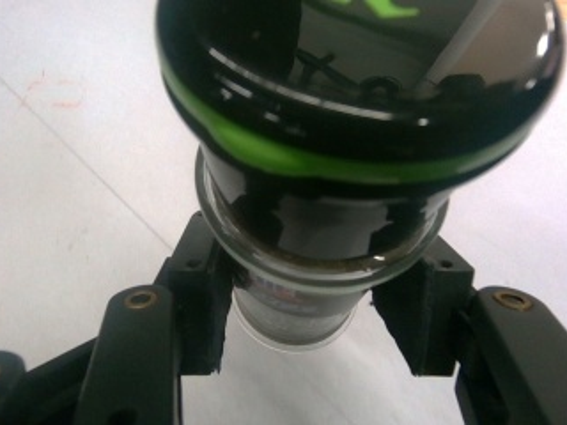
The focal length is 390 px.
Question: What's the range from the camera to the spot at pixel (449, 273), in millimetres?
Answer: Close to 72 mm.

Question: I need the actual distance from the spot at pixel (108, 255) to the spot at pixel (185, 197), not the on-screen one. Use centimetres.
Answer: Estimated: 5.0 cm.

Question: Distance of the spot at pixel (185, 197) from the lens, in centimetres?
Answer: About 21.1 cm.

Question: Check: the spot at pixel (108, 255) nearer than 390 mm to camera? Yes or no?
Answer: Yes

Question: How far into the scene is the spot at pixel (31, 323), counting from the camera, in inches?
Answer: Close to 7.0 in.

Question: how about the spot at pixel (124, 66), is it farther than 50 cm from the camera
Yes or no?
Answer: No

